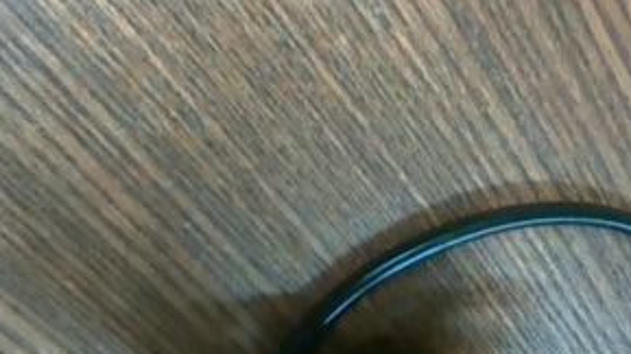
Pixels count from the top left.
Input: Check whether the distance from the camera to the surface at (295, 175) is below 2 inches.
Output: No
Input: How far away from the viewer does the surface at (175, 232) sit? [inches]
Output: 3.5 inches
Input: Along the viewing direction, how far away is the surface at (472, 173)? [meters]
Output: 0.101 meters
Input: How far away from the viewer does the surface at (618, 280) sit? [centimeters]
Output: 11.4 centimeters
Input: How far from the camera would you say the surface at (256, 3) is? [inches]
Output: 3.4 inches
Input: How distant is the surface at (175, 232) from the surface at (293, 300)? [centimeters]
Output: 2.0 centimeters
